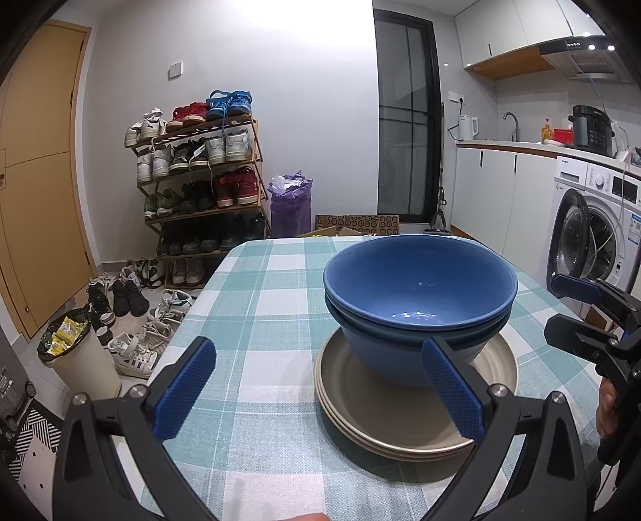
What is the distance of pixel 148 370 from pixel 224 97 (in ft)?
4.059

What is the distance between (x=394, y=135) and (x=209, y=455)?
220.6 cm

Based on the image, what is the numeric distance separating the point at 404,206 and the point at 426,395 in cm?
211.5

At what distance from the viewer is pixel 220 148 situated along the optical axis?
0.948 meters

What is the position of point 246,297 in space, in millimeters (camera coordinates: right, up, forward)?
(-117, -51, 386)

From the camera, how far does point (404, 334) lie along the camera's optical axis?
0.132m

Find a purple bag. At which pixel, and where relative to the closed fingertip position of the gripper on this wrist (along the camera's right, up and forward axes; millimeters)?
(290, 204), offset (-122, 299, 902)

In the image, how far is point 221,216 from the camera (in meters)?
1.282

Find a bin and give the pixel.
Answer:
[80,356]

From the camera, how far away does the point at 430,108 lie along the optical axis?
66.27 inches

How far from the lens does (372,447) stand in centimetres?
13.4

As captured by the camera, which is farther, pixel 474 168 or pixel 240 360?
pixel 474 168

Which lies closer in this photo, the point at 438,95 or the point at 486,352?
the point at 486,352

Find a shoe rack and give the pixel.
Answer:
[200,180]

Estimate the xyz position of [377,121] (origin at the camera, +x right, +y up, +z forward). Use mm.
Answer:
(330, 806, 1179)

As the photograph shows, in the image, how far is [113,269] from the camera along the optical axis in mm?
1455

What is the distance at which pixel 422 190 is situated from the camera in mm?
2021

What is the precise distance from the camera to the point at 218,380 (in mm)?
228

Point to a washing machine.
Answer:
[593, 236]

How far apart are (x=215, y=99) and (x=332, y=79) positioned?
0.628 meters

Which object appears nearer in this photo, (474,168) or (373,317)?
(373,317)

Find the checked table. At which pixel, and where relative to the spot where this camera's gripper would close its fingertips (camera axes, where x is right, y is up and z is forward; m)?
(256, 304), offset (-0.096, -0.024, 0.234)
